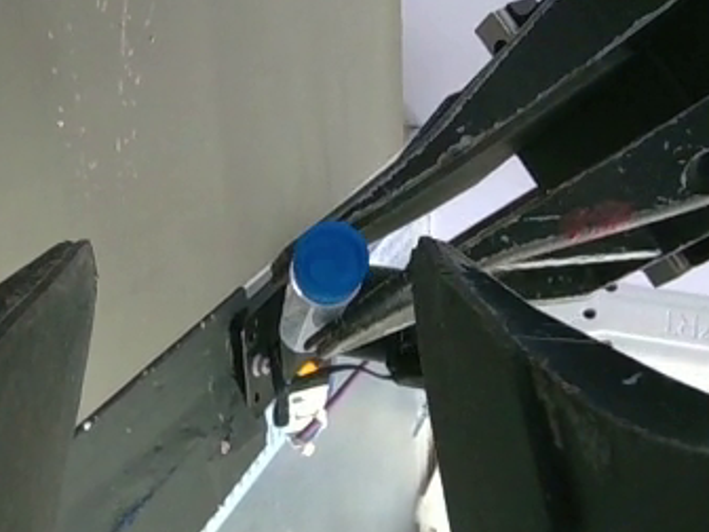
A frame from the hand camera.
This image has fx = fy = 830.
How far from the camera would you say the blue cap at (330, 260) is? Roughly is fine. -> 0.14m
